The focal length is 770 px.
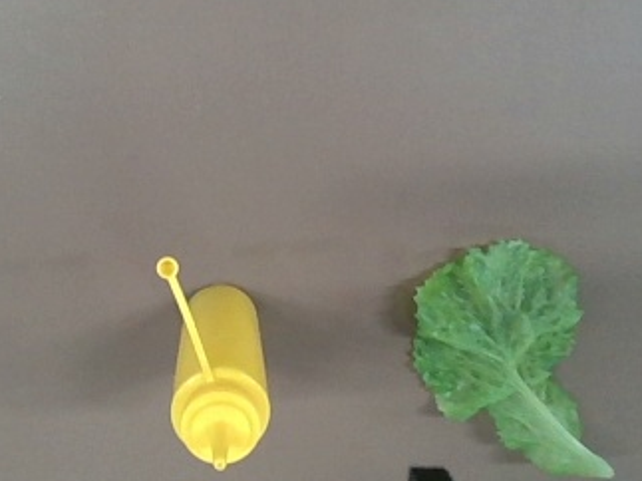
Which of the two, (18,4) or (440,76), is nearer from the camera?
(18,4)

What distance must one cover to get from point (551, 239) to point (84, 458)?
1.129 feet

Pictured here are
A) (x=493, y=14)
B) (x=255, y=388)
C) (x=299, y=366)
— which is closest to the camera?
(x=255, y=388)

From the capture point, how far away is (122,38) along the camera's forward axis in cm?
44.9

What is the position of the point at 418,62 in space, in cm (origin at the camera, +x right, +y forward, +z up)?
(5.9, 47.8, 11.0)

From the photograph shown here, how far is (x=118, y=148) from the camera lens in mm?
465

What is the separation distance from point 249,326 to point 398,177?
0.137 metres

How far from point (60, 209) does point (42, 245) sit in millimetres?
26

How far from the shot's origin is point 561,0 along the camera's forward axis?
0.481 metres

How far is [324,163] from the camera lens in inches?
19.14

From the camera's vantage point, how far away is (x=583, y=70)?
1.620 feet

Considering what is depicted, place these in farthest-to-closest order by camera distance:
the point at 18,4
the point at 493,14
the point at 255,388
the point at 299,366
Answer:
the point at 299,366 → the point at 493,14 → the point at 18,4 → the point at 255,388

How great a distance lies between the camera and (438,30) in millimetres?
475

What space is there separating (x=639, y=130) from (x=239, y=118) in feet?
0.835

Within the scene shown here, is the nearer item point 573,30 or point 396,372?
point 573,30

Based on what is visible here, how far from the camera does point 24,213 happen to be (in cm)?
46.8

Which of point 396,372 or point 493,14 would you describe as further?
point 396,372

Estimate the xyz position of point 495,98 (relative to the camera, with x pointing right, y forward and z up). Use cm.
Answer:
(10.8, 49.1, 8.9)

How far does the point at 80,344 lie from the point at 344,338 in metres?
0.174

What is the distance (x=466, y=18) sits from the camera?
18.72 inches

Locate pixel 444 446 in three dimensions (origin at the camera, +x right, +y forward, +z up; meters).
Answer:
(0.083, 0.549, -0.141)

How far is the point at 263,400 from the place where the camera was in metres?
0.371

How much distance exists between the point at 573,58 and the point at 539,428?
23.6cm
